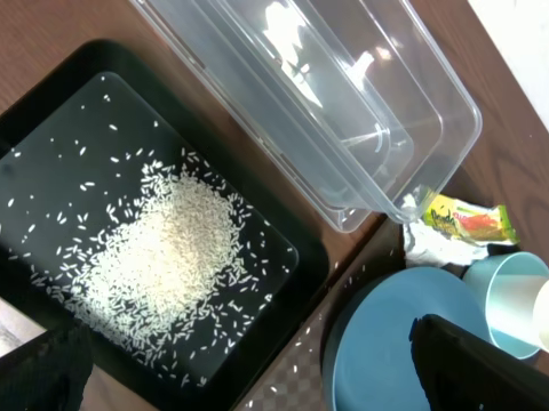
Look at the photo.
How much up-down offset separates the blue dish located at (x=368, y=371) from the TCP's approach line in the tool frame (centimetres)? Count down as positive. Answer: 25.7
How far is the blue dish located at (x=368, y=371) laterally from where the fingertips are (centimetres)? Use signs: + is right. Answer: 12.8
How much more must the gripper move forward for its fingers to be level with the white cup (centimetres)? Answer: 21.3
